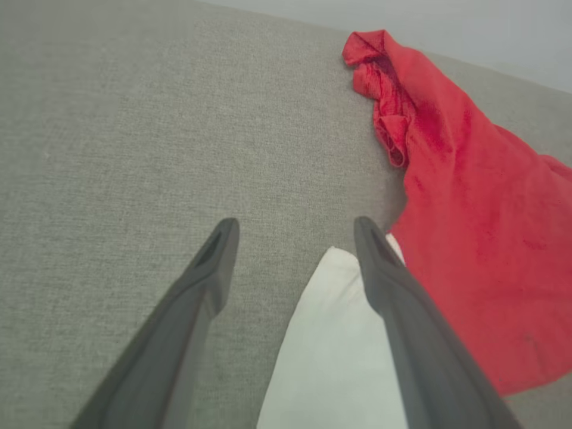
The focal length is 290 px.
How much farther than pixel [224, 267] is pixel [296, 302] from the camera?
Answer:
about 3.6 in
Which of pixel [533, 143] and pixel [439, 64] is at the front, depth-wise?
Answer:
pixel [533, 143]
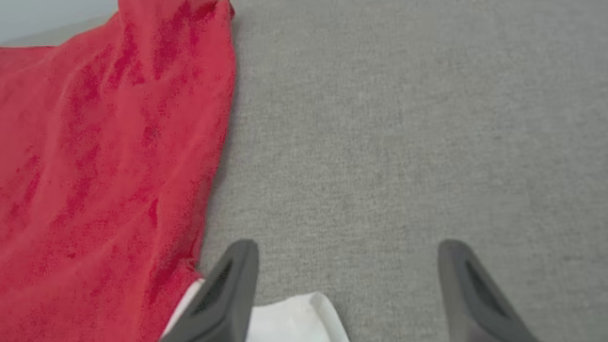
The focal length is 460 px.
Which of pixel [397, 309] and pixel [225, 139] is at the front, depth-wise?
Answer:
pixel [397, 309]
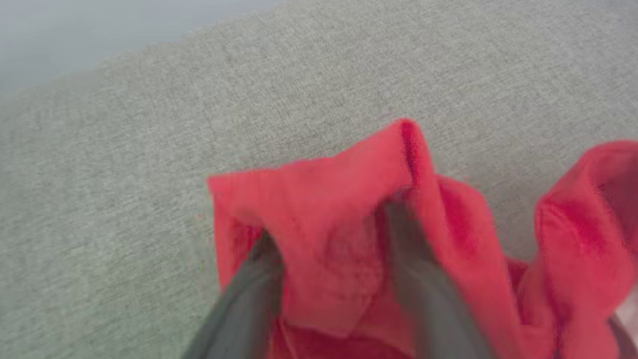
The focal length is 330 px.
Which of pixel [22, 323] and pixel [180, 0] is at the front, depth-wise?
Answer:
pixel [22, 323]
